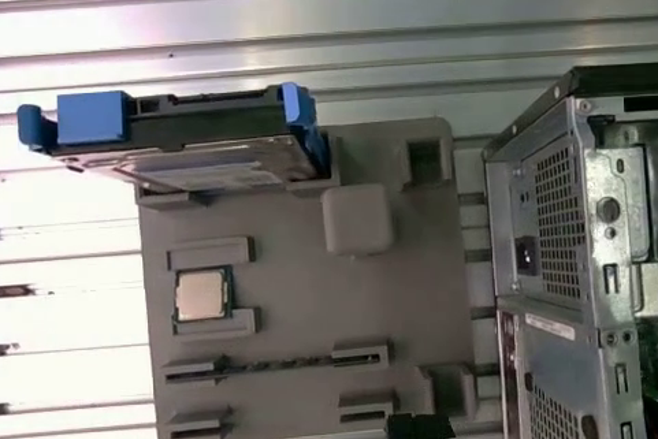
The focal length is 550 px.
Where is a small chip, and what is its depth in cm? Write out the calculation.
Pixel: (201, 289)
Endpoints: (175, 297), (228, 292)
Apparent size = √((228 − 175)² + (297 − 292)²) = 53 px
Physical size ≈ 3.5 cm
Distance = focal length × physical size ÷ apparent size = 550 × 3.5 ÷ 53 = 36.3 cm
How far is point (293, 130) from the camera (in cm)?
22.6
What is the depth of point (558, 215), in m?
0.283
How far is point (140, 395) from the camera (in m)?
0.371
